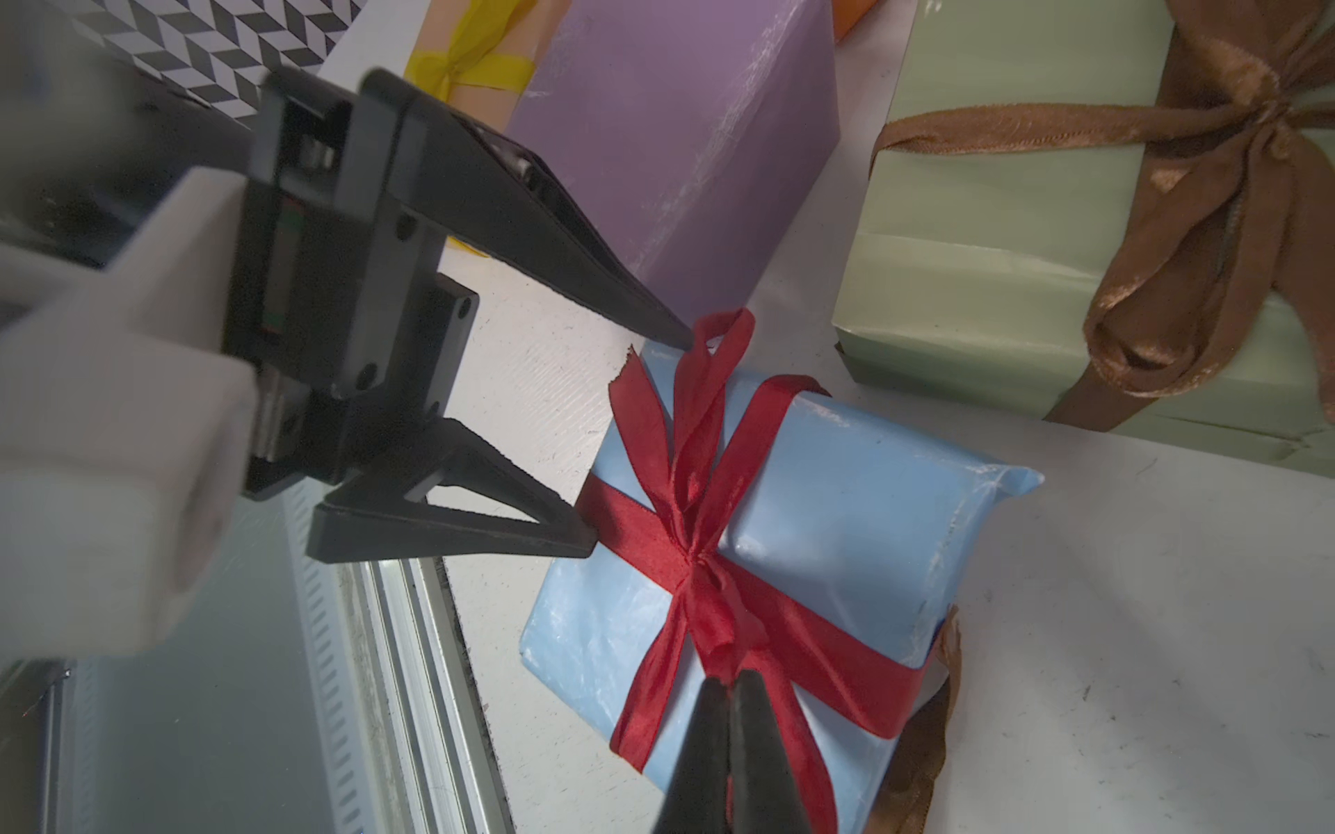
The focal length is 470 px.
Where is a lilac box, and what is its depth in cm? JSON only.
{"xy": [678, 108], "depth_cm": 19.8}
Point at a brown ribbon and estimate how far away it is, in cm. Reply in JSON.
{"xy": [1231, 227], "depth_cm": 12.7}
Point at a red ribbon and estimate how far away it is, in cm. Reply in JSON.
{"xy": [748, 627], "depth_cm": 13.6}
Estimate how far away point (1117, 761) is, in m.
0.165
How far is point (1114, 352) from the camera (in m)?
0.128
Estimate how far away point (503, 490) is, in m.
0.176
